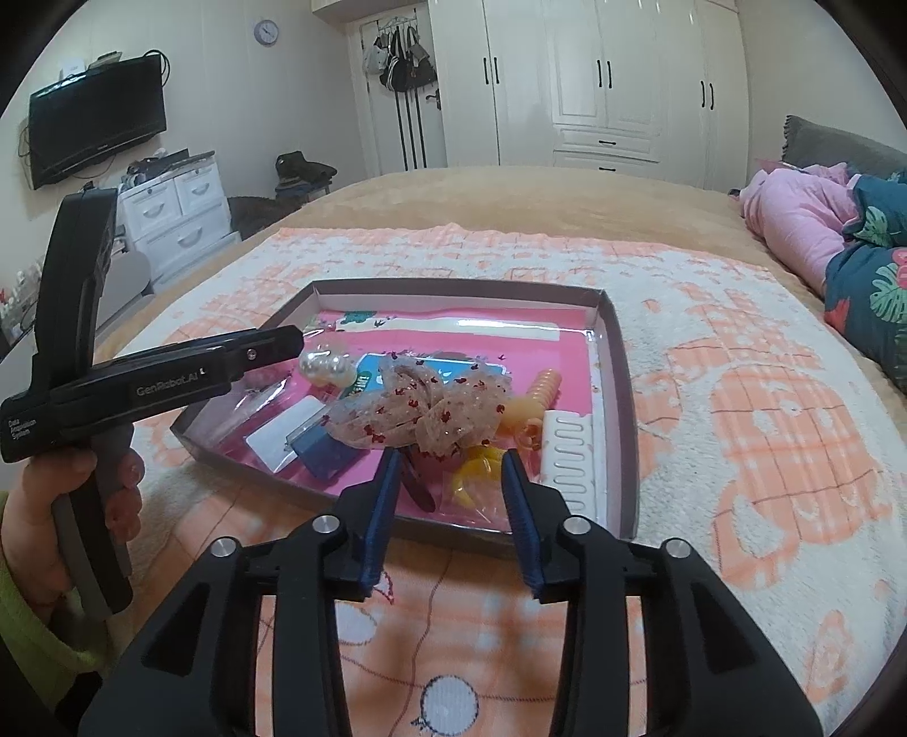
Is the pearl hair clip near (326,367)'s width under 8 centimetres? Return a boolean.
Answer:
true
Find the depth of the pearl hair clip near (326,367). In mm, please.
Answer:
about 247 millimetres
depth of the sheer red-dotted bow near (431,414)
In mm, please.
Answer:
about 150 millimetres
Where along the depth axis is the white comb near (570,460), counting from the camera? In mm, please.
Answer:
about 157 millimetres
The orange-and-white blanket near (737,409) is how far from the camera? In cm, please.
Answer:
about 20.1 centimetres
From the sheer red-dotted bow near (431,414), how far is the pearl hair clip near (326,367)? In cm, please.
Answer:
about 13.0 centimetres
